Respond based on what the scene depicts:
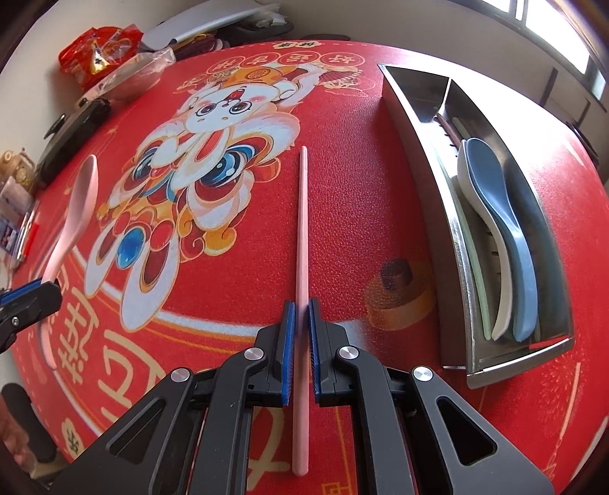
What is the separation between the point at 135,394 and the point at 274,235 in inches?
5.97

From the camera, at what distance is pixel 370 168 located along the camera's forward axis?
0.540 feet

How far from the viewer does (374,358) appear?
0.239 ft

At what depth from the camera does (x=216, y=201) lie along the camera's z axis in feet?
0.549

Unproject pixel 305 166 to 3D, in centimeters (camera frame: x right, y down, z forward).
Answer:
(0.3, -6.5, 16.8)

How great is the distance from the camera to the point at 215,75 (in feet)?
0.969

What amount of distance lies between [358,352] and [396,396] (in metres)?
0.022

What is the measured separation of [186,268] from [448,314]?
0.531 feet

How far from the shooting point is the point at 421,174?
13.5cm

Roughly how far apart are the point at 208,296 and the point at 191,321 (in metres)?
0.020

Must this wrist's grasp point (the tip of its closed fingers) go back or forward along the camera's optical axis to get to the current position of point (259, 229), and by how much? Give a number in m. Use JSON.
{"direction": "forward", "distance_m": 0.023}

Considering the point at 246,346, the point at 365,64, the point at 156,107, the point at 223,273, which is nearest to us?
the point at 246,346

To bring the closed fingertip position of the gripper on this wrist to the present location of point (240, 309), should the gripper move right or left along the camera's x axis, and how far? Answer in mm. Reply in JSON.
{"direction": "left", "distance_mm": 36}

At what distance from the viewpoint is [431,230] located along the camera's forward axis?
0.425ft

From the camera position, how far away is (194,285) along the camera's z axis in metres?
0.140

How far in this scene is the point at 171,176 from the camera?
19.0 cm

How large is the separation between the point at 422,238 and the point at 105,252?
262 mm

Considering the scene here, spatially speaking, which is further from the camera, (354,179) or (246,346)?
(354,179)

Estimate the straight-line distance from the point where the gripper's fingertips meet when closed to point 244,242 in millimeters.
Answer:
60

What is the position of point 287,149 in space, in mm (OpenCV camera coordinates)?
(-11, -86, 182)

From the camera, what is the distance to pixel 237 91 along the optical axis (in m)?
0.249

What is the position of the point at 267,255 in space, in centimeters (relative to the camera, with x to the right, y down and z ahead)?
(-2.0, 0.1, 14.3)

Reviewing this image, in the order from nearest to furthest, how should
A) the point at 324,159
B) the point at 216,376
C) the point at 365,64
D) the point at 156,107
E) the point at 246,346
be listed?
the point at 216,376 → the point at 246,346 → the point at 324,159 → the point at 365,64 → the point at 156,107

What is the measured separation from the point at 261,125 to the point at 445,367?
243mm

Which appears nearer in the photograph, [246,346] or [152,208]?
[246,346]

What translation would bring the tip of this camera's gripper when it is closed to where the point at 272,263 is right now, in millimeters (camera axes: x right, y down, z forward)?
(-18, -30, 12)

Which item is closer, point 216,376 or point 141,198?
point 216,376
